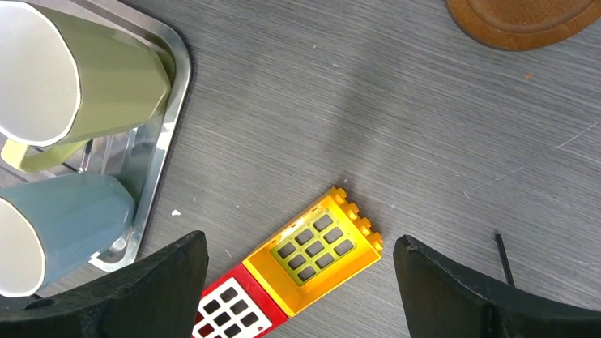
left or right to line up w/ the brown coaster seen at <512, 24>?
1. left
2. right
2. right
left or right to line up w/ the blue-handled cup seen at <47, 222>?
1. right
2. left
2. left
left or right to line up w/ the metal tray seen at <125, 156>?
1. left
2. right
1. left
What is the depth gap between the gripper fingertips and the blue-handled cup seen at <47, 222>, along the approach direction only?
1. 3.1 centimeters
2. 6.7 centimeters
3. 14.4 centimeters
2. 6.7 centimeters
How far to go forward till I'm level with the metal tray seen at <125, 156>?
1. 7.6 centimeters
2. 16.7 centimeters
2. 16.7 centimeters
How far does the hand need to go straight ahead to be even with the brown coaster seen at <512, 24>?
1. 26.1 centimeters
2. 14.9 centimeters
2. 14.9 centimeters
